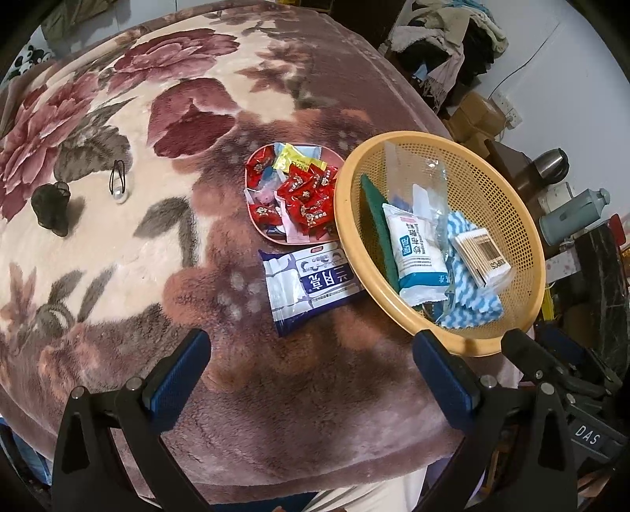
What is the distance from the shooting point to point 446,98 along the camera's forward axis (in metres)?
1.045

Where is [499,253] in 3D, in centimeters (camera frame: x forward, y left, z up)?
(25.2, -24.3, 1.4)

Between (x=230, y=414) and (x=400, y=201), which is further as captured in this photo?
(x=400, y=201)

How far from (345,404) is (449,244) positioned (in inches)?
8.92

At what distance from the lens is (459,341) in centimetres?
16.1

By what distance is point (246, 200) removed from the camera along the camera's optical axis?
0.259 meters

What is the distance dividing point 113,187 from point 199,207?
16.8 centimetres

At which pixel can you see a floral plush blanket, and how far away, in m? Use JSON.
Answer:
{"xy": [118, 236], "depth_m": 0.240}

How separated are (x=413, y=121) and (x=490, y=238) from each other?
28.2cm

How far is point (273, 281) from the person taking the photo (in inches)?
9.99

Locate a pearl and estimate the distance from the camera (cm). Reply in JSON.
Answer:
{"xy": [118, 183], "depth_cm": 25.9}

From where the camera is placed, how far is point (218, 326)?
0.233 meters

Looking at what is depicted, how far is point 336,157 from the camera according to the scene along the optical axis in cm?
31.2

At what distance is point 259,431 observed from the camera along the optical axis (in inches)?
7.84

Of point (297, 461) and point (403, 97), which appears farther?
point (403, 97)

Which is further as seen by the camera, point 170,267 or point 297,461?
point 170,267

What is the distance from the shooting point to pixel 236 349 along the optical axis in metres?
0.231

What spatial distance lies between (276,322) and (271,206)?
0.428 feet

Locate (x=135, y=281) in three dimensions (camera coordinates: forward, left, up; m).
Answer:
(0.233, 0.214, -0.021)
